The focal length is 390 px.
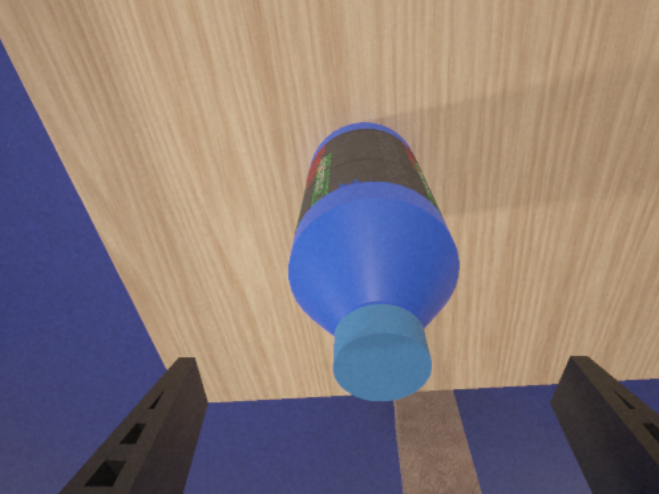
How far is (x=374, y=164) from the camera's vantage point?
174mm

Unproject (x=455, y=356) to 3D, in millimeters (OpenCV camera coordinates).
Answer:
(109, 95, 336)

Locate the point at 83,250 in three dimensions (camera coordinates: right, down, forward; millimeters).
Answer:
(-842, 12, 1343)

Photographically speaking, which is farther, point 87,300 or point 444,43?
point 87,300

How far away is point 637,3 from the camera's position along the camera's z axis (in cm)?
20.5

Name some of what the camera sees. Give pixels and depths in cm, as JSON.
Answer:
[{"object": "bottle", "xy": [372, 259], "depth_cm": 13.2}]

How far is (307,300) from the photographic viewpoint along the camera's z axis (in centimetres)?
15.1

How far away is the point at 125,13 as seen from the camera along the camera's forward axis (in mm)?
215

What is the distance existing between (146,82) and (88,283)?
1.428 meters

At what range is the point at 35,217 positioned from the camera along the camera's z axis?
4.212ft

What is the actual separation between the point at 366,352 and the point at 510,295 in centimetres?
22.7

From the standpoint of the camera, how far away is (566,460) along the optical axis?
1.872m

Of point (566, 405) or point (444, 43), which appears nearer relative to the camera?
point (566, 405)

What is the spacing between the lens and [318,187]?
175 millimetres

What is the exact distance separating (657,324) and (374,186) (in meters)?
0.303

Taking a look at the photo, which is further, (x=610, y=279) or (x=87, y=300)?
(x=87, y=300)

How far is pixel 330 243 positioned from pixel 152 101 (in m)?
0.167

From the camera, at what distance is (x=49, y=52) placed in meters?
0.226
